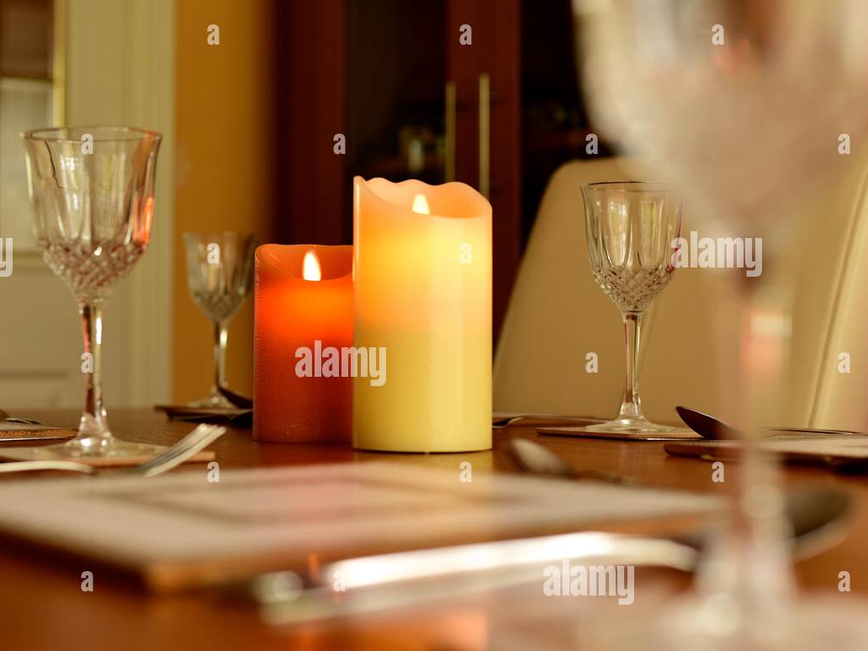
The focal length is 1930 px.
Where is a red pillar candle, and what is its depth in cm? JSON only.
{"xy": [301, 342], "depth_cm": 113.5}
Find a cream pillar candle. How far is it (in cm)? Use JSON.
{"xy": [423, 316], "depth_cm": 101.5}
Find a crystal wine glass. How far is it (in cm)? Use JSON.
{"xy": [92, 237], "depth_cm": 99.7}
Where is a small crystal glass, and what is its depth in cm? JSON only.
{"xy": [632, 269], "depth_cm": 118.2}
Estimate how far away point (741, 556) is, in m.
0.595
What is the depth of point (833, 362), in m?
1.444
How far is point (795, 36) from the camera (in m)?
0.582
